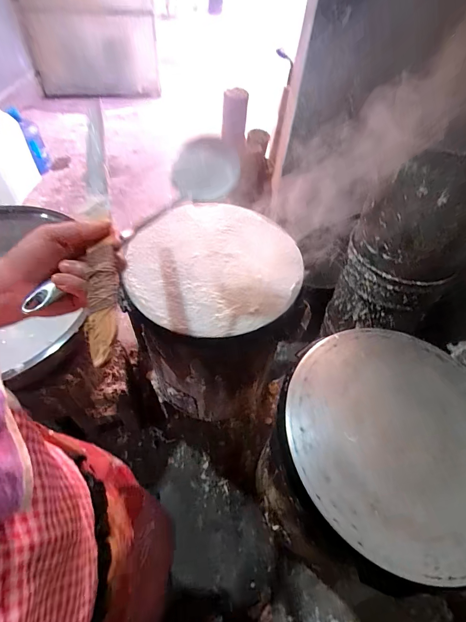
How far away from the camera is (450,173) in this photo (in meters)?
0.72

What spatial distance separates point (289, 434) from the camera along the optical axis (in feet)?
1.73

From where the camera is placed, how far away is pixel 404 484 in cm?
49.3

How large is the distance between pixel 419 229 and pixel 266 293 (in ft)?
1.41

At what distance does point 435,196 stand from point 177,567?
135.3 centimetres

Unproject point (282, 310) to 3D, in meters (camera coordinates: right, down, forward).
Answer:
(0.100, 0.000, 0.674)

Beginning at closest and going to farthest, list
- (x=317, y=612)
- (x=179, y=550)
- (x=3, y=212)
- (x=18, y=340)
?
(x=18, y=340) → (x=317, y=612) → (x=3, y=212) → (x=179, y=550)

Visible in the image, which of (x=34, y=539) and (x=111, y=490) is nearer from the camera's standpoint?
(x=34, y=539)

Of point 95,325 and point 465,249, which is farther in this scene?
point 465,249

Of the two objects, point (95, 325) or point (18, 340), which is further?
point (18, 340)

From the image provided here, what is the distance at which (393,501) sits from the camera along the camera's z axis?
0.48 metres

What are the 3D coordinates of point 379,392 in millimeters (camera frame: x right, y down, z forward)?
(255, 142, 580)

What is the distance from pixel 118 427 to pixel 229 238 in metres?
1.00

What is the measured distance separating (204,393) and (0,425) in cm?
64.9

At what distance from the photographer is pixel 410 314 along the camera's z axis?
985 mm

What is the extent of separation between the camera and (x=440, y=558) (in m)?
0.44

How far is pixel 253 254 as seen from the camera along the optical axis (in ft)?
2.44

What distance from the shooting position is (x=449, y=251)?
82.6 centimetres

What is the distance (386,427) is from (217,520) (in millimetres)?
937

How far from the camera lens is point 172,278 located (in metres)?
0.70

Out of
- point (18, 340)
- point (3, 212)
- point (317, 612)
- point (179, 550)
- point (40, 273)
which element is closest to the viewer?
point (40, 273)

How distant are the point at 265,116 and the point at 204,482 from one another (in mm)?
1237

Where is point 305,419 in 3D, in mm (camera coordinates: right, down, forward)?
(117, 175, 538)
